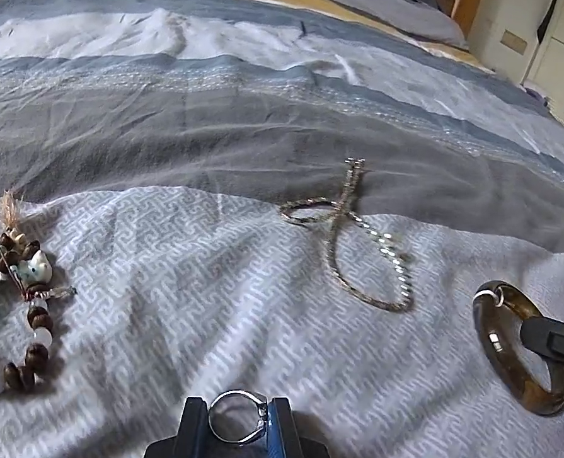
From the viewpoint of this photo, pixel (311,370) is 13.0 cm away.
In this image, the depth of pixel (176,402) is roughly 10.9 cm.
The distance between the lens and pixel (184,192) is 18.9 cm.
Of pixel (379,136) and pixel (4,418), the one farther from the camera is pixel (379,136).
